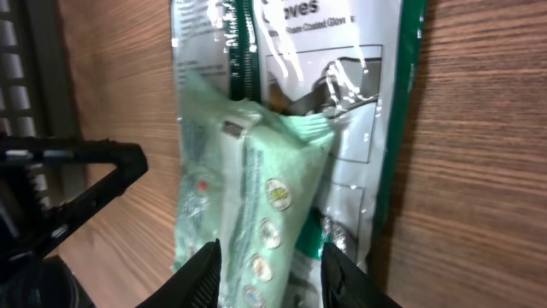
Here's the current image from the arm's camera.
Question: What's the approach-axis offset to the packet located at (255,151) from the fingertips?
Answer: 3 cm

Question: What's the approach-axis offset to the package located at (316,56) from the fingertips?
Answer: 4 cm

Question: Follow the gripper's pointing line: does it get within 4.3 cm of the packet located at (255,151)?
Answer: Yes

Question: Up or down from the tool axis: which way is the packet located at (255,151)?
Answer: Up

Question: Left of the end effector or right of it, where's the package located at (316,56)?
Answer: Right

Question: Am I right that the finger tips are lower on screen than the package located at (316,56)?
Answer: Yes

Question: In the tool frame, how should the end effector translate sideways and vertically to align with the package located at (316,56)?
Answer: 2 cm to the right / 6 cm up

